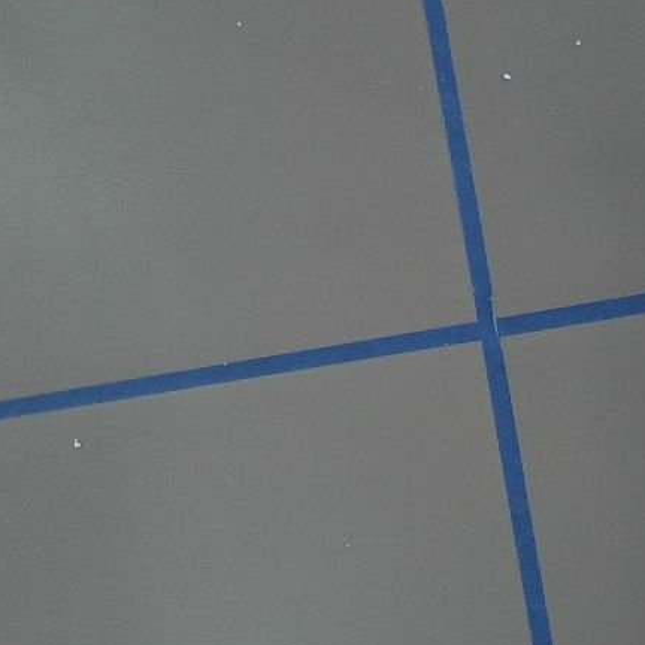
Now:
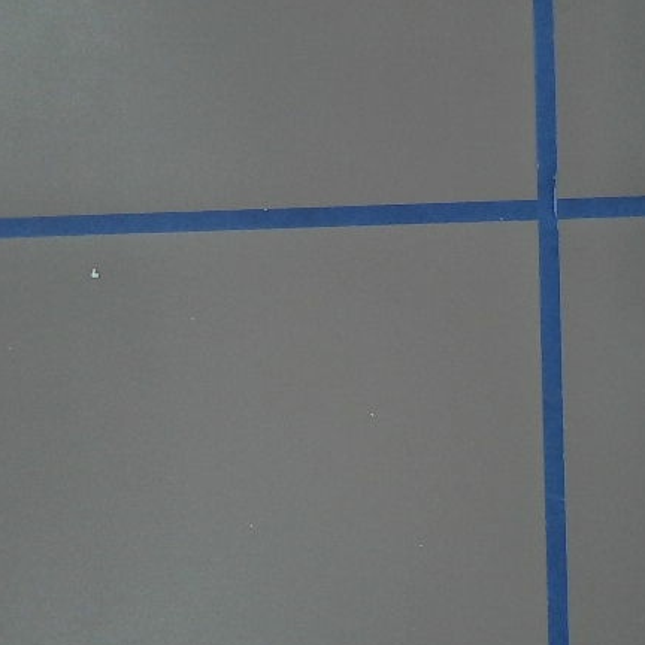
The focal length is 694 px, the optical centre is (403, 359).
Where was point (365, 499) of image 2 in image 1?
[352, 629]
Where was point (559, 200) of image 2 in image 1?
[498, 319]
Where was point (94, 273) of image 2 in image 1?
[77, 444]
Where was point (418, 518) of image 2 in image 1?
[406, 643]
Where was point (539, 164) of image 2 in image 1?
[475, 288]
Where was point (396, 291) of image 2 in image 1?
[356, 425]
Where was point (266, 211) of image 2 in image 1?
[226, 365]
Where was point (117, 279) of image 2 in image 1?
[98, 447]
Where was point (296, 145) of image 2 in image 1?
[246, 301]
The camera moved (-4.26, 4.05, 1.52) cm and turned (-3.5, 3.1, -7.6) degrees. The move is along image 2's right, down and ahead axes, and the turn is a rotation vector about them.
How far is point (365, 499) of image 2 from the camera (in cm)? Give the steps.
In image 1: (352, 629)
Lens distortion: small
With the camera's turn undone = (352, 629) rotated by (3.5, -3.1, 7.6) degrees = (284, 572)
Disparity in x = 284 - 365 = -81 px
Pixels from centre = 284 - 403 = -119 px
Depth = (focal length · move right - pixels from centre · move ahead) / disparity = (694 · (-4.26) - (-119) · 1.52) / (-81) = (-2956.44 - (-180.88)) / (-81) = -2775.56 / (-81) = 34.3 cm
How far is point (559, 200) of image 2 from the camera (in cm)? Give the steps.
In image 1: (498, 319)
Lens distortion: small
With the camera's turn undone = (498, 319) rotated by (3.5, -3.1, 7.6) degrees = (468, 287)
Disparity in x = 468 - 559 = -91 px
Pixels from centre = 468 - 403 = 65 px
Depth = (focal length · move right - pixels from centre · move ahead) / disparity = (694 · (-4.26) - 65 · 1.52) / (-91) = (-2956.44 - 98.8) / (-91) = -3055.24 / (-91) = 33.6 cm
